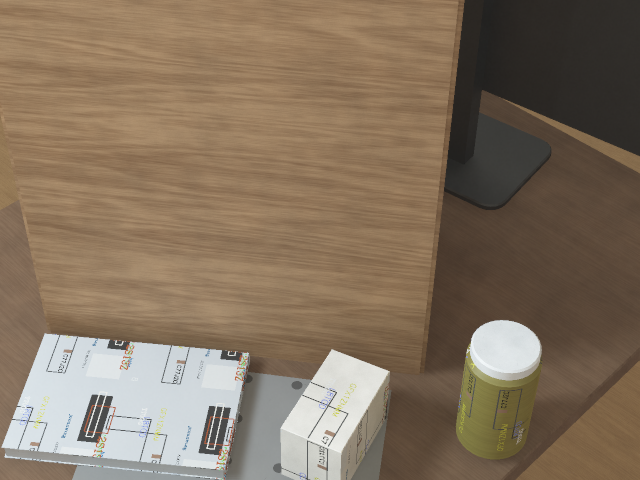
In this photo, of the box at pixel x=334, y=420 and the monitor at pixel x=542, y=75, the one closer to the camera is the box.
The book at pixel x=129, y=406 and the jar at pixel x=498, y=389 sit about 40 centimetres from each other.
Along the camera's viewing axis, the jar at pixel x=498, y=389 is 118 centimetres out.
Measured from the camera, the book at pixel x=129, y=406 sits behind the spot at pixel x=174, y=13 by 23 centimetres.
